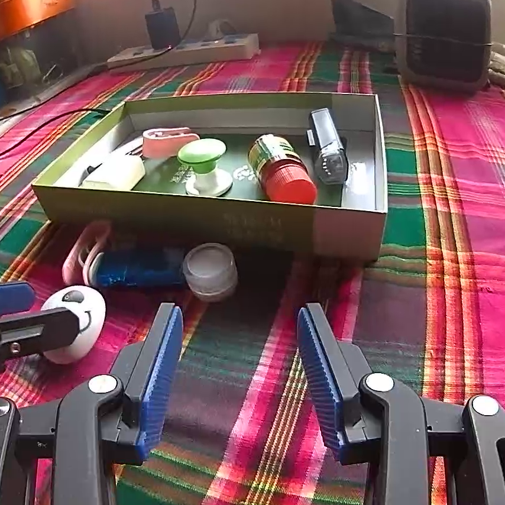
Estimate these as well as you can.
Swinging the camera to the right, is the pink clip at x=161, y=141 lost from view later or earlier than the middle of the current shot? Earlier.
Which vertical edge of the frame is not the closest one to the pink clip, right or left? Right.
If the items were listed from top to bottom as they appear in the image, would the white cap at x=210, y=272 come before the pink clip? No.
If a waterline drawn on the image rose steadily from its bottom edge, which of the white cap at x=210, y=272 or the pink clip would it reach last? The pink clip.
